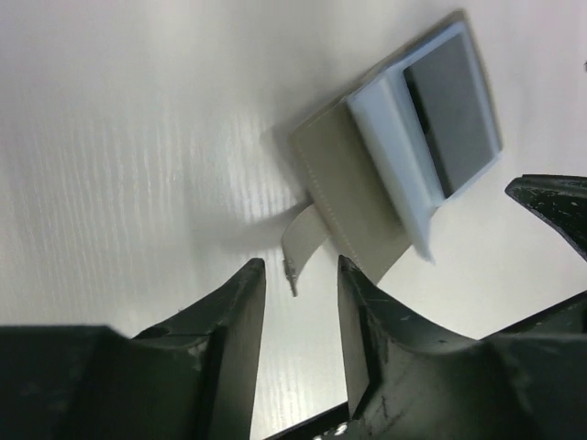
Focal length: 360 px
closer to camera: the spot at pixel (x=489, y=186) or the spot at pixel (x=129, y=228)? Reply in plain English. That would be the spot at pixel (x=129, y=228).
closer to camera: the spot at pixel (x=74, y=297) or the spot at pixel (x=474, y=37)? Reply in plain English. That would be the spot at pixel (x=74, y=297).
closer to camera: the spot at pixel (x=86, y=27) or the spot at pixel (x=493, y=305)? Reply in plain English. That would be the spot at pixel (x=86, y=27).
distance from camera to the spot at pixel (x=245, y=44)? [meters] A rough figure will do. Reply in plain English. 0.17 m from the camera.
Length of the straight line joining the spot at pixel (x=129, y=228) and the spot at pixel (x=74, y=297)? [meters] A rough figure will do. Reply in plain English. My estimate is 0.04 m.
